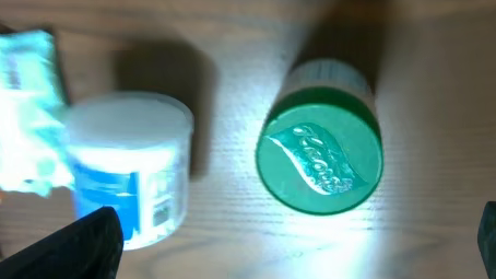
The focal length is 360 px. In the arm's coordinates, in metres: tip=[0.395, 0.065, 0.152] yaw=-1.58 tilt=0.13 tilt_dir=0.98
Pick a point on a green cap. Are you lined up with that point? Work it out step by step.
Green cap: at (320, 141)
Where the gripper would land: (313, 124)
Offset right in the picture ~ 0.004 m
Offset up in the picture ~ -0.008 m
Picture right, in the arm's axes = (cos(yaw), sin(yaw)) = (cos(-1.58), sin(-1.58)) = (-0.009, -1.000)
Picture up, in the arm's axes = (-sin(yaw), cos(yaw)) = (1.000, -0.009)
Move = offset right * picture right + offset up * picture up = 0.004 * (-0.009, -1.000) + (-0.008) * (1.000, -0.009) = (-0.008, -0.004) m
New position = tip + move = (0.395, 0.065) + (-0.008, -0.004) = (0.387, 0.061) m
Length of the move = sqrt((-0.008)**2 + (-0.004)**2) = 0.009 m
Lined up (within 0.02 m)? 0.009 < 0.02, so yes
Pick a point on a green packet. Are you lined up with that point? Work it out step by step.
Green packet: at (11, 103)
Where the gripper would land: (313, 124)
Offset right in the picture ~ -0.232 m
Offset up in the picture ~ -0.024 m, after correcting for the viewing angle (in raw pixels, the point is above the landing spot)
Picture right, in the arm's axes = (cos(yaw), sin(yaw)) = (cos(-1.58), sin(-1.58)) = (-0.009, -1.000)
Picture up, in the arm's axes = (-sin(yaw), cos(yaw)) = (1.000, -0.009)
Move = offset right * picture right + offset up * picture up = -0.232 * (-0.009, -1.000) + (-0.024) * (1.000, -0.009) = (-0.022, 0.232) m
New position = tip + move = (0.395, 0.065) + (-0.022, 0.232) = (0.373, 0.297) m
Length of the move = sqrt((-0.022)**2 + 0.232**2) = 0.233 m
Lined up (within 0.02 m)? 0.233 >= 0.02, so no
